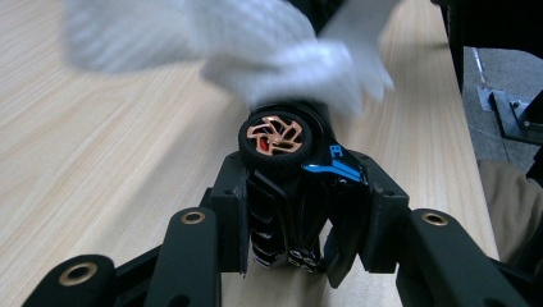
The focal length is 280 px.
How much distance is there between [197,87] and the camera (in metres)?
0.21

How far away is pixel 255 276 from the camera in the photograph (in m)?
0.12

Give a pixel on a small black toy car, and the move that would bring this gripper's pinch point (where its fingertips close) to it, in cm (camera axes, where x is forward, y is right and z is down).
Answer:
(292, 192), offset (-3.4, -0.4, 0.4)

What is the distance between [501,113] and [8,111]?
152.9cm

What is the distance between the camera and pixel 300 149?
7.9 cm

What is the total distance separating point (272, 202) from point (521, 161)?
1324 millimetres

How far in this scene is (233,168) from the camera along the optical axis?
0.08m

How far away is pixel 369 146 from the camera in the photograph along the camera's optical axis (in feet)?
0.55

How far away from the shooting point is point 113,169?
157 mm

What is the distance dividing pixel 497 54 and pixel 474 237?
186.1 cm

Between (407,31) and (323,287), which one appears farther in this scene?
(407,31)

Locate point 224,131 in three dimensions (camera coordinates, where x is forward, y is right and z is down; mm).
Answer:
(177, -30, -14)

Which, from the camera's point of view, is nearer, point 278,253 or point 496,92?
point 278,253

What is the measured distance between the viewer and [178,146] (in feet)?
0.55

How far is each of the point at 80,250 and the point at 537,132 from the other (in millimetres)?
1510

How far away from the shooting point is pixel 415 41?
0.25 m

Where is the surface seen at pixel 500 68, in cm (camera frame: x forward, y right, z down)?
(140.9, 116.8, -43.6)

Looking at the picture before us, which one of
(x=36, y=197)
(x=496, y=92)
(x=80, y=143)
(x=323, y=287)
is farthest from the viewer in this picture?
(x=496, y=92)
